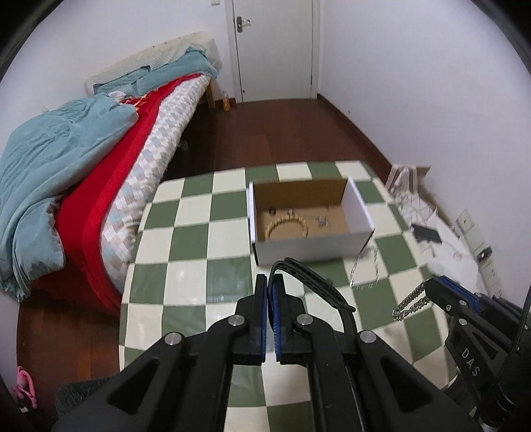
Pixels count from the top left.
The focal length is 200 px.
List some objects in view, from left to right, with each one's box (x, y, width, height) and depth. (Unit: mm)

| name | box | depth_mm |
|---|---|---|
| light blue blanket | [93, 47, 125, 51] | 1277 |
| orange bottle | [223, 91, 8, 20] | 1865 |
| white cardboard box | [247, 178, 128, 87] | 350 |
| wooden bead bracelet | [265, 213, 43, 28] | 378 |
| silver chain necklace | [287, 209, 42, 19] | 377 |

